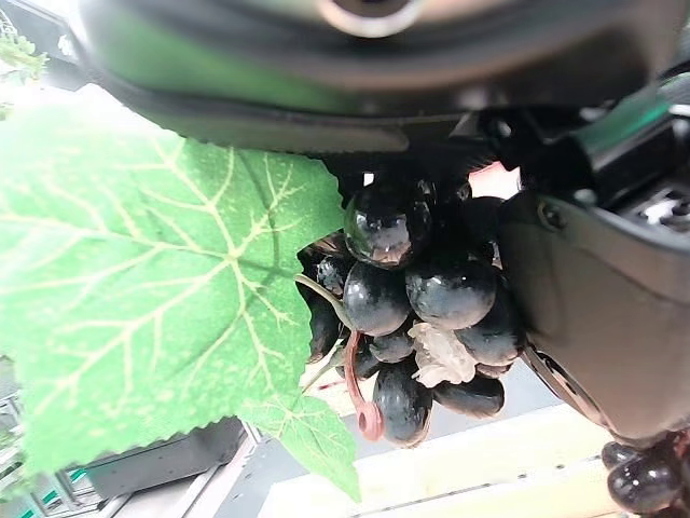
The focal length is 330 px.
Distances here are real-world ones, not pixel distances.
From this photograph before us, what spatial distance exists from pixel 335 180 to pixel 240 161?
23 millimetres

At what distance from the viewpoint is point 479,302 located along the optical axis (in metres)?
0.078

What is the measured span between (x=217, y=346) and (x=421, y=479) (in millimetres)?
348

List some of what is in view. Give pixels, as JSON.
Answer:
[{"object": "berries", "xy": [451, 291]}, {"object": "broad green leaf", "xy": [140, 292]}]

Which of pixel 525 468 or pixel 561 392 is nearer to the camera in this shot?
pixel 561 392

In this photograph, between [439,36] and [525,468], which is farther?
[525,468]

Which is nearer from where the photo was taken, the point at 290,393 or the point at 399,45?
the point at 399,45

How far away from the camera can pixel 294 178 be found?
77mm

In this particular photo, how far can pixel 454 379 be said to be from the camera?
0.331ft

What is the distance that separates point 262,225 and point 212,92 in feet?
0.096

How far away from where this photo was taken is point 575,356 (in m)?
0.078

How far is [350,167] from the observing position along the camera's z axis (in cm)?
8.7

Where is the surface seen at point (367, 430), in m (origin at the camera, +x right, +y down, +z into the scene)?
(0.002, 0.056, 0.115)

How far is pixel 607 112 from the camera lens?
2.11 inches

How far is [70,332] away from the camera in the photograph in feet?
0.183

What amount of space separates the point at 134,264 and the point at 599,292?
89 millimetres

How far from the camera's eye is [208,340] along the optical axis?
0.231 feet

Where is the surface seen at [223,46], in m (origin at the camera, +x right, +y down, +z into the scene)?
(-0.019, -0.031, 0.046)
